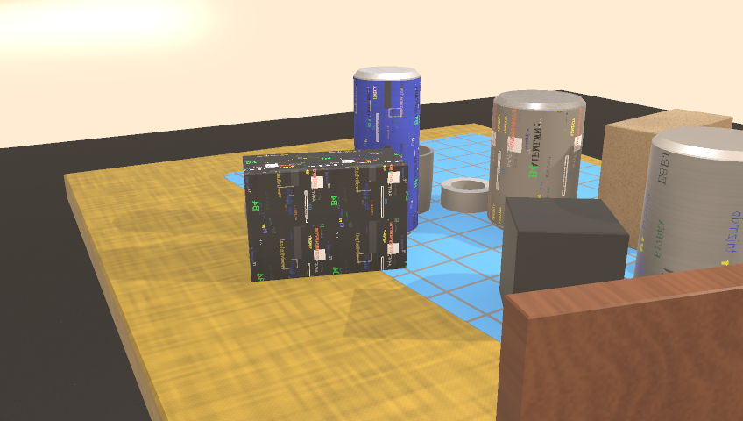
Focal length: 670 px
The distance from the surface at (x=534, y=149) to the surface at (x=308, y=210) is 19.0 cm.
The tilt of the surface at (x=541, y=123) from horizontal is 90 degrees.
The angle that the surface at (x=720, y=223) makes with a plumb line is 0 degrees.
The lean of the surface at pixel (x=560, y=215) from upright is 90 degrees.
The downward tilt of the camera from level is 19 degrees.
